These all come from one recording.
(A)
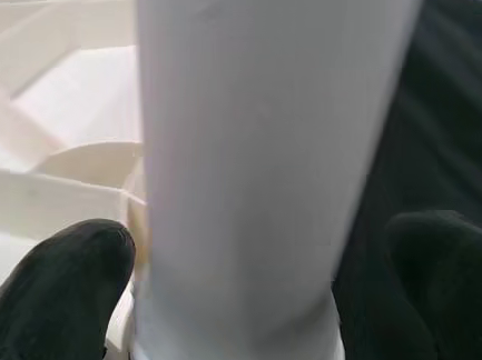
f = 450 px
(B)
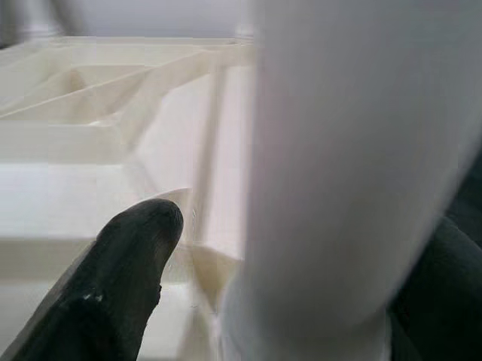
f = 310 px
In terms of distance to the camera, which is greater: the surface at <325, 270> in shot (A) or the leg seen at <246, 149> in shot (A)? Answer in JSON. {"result": "surface at <325, 270> in shot (A)"}
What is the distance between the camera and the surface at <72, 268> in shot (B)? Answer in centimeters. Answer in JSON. {"result_cm": 6.2}
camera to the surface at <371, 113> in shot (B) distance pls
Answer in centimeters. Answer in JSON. {"result_cm": 5.1}
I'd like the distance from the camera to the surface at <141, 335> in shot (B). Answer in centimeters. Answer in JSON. {"result_cm": 6.6}
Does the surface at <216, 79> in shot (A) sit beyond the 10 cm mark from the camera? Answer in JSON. {"result": false}
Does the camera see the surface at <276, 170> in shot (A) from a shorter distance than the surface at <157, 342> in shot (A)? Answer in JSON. {"result": true}
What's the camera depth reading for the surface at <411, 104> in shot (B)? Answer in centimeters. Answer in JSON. {"result_cm": 4.9}
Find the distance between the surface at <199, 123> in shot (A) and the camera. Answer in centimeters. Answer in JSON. {"result_cm": 6.5}
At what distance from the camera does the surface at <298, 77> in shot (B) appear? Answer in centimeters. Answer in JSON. {"result_cm": 5.3}
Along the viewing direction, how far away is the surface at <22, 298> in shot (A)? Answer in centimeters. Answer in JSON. {"result_cm": 6.3}
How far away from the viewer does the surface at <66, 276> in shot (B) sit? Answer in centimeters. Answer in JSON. {"result_cm": 6.1}
